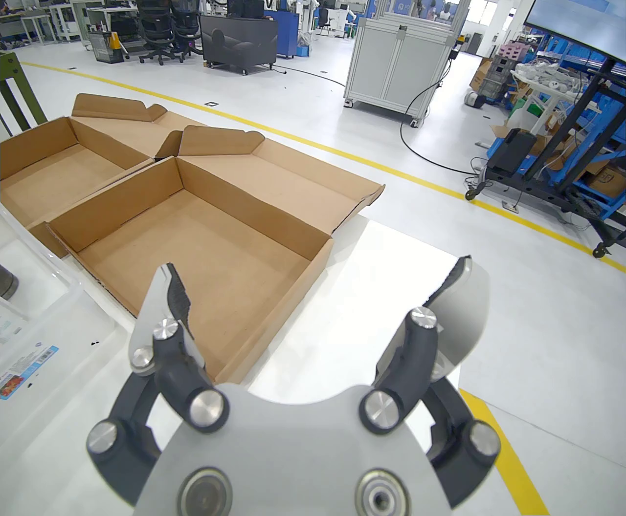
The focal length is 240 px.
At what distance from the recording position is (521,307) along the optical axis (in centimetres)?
111.9

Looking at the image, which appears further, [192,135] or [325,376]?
[192,135]

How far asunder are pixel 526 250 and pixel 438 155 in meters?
1.22

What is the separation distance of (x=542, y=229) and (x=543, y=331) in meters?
0.98

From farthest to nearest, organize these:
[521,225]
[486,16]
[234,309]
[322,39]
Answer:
1. [322,39]
2. [486,16]
3. [521,225]
4. [234,309]

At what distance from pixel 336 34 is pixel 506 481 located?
31.009ft

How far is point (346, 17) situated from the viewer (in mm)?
6702

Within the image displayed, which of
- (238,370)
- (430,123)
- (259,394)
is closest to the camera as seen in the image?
(238,370)

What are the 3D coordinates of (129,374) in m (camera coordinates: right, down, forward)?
(-0.197, 0.142, 0.254)

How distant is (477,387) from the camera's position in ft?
2.81

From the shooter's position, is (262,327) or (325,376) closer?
(262,327)

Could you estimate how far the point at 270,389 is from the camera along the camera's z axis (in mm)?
256

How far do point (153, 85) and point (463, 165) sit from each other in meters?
3.58

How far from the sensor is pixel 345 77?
394.1 cm

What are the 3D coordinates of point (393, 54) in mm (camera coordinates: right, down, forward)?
(937, -2027, 2330)

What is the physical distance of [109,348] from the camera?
10.54 inches

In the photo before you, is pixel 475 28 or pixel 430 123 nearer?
pixel 430 123

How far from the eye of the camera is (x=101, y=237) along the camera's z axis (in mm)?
361

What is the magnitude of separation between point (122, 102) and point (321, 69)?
15.594 ft

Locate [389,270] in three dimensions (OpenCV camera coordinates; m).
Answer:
(0.139, 0.036, 0.385)

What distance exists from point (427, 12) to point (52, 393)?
12.213ft

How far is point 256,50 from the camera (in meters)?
3.29

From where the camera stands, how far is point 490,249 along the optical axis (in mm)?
1383
